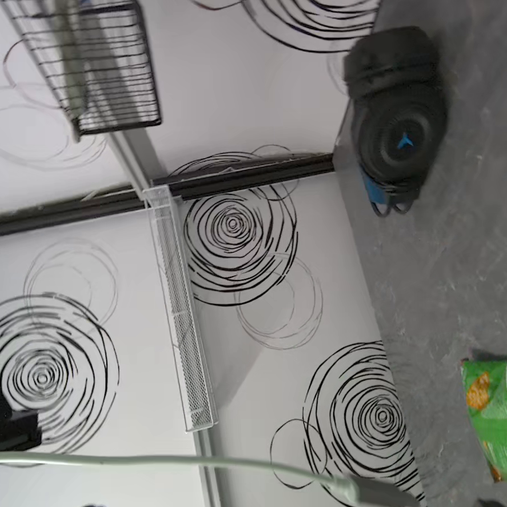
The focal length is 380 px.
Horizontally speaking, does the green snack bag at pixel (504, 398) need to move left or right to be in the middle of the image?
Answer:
left
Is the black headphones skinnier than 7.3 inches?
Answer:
yes
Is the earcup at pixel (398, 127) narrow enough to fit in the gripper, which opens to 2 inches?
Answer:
no
